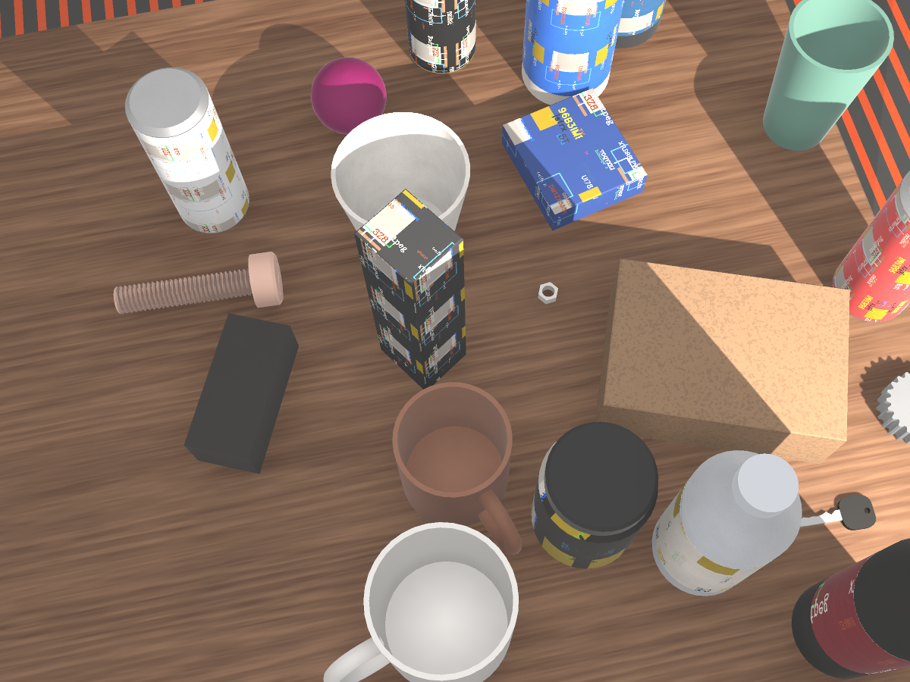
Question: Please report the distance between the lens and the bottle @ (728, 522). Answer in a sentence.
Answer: Along the camera's viewing axis, the bottle @ (728, 522) is 53.4 centimetres out.

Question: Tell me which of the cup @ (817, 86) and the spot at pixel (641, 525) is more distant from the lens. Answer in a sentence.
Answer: Looking at the cup @ (817, 86) and the spot at pixel (641, 525), the one further back is the cup @ (817, 86).

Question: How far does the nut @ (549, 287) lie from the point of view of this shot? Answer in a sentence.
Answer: The range from the camera to the nut @ (549, 287) is 73.4 centimetres.

